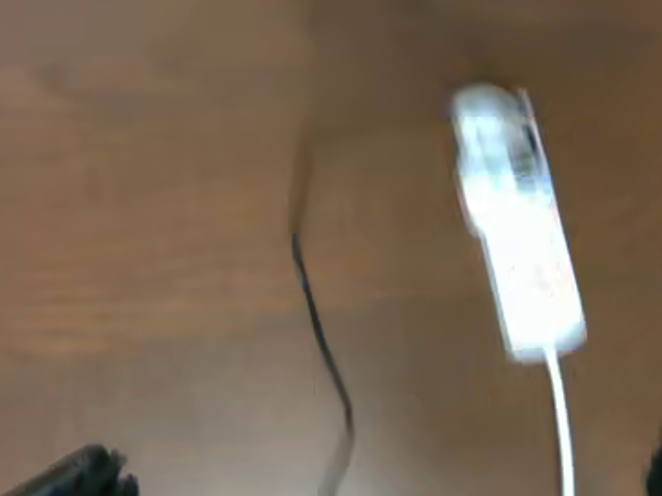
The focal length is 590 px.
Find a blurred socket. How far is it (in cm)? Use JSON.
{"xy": [518, 254], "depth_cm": 47.3}
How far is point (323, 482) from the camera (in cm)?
46.9
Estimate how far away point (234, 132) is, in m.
0.516
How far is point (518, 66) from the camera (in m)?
0.527
